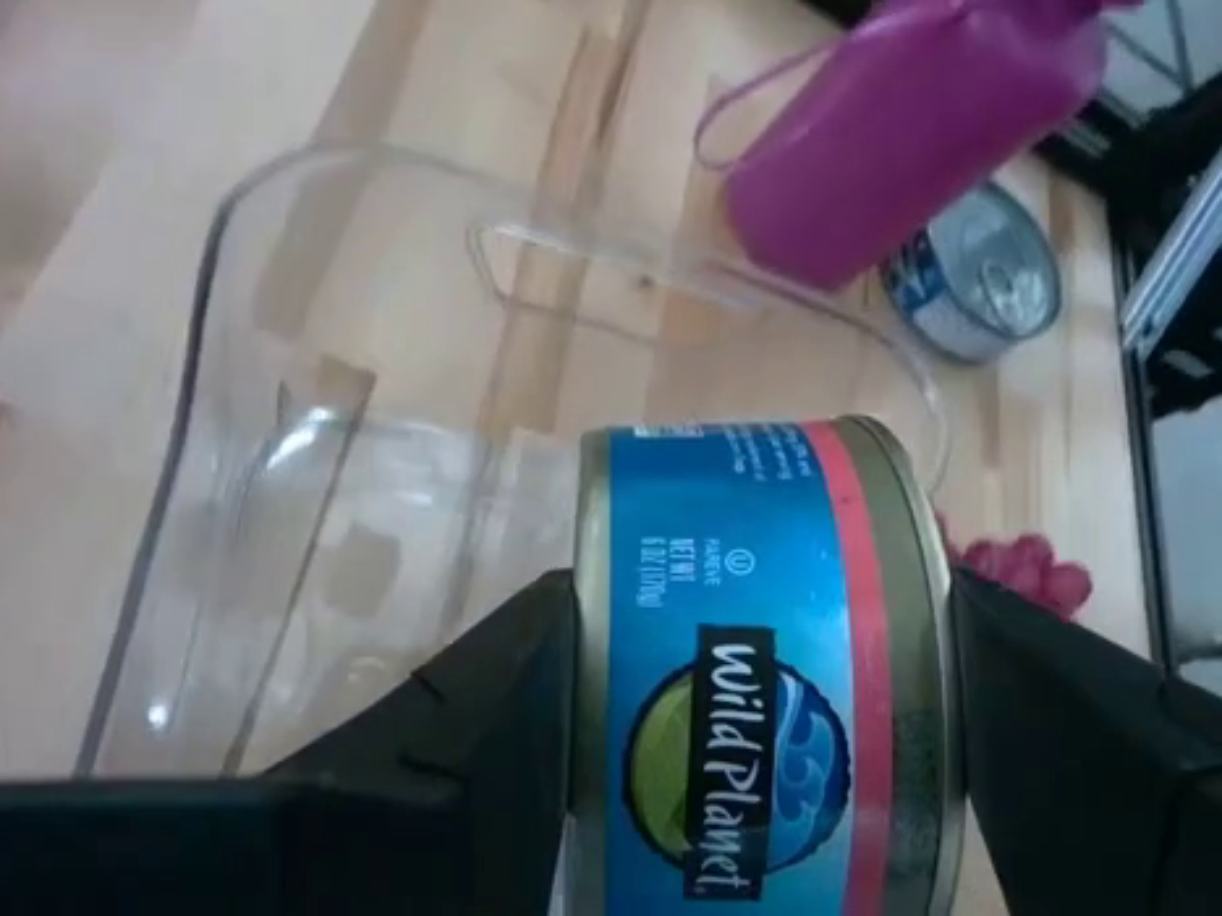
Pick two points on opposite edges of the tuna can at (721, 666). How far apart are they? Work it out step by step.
Physical span ≈ 4.2 cm
Edge pixels: (582, 666), (953, 666)
Span in pixels = 953 - 582 = 371 px
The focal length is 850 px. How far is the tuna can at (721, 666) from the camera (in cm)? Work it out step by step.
Distance = focal length × physical span / span in pixels = 850 × 4.2 / 371 = 9.6 cm
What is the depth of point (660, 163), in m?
0.346
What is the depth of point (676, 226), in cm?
33.9
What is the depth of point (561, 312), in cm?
29.8
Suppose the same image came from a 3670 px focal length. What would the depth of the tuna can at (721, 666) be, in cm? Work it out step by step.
Distance = focal length × physical span / span in pixels = 3670 × 4.2 / 371 = 41.5 cm
